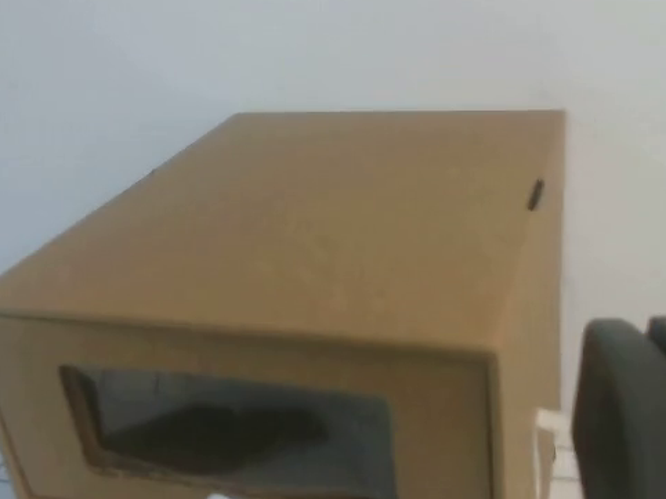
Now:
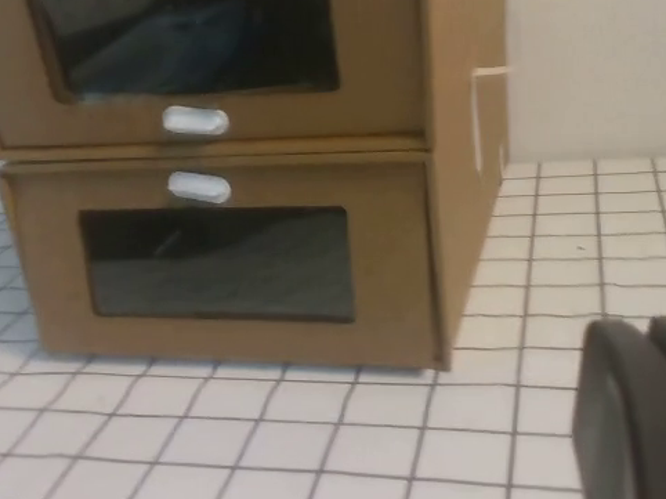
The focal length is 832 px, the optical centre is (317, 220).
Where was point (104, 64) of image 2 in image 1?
[143, 444]
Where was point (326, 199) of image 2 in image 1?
out of view
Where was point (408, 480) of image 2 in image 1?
out of view
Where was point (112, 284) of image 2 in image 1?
out of view
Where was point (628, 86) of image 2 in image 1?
out of view
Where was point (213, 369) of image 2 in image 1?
out of view
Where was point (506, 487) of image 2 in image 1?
out of view
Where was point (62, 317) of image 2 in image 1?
out of view
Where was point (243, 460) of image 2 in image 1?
out of view
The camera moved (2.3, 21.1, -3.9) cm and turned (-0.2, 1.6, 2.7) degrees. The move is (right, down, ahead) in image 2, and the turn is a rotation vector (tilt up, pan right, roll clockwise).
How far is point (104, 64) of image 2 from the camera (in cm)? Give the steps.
In image 1: (143, 444)
Lens distortion: small
With the camera's turn undone = (143, 444) rotated by (0.2, -1.6, -2.7) degrees = (130, 451)
Parallax in y = 451 − 64 = 387 px
Pixels from centre = 451 − 220 = 231 px
Depth = (focal length × move down − pixels from centre × move ahead) ÷ parallax = (832 × 21.1 − 231 × (-3.9)) ÷ 387 = (17555.2 − (-900.9)) ÷ 387 = 18456.1 ÷ 387 = 47.7 cm
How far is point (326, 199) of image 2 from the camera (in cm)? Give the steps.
In image 1: out of view, so can't triangulate
Estimated depth ≈ 48.1 cm
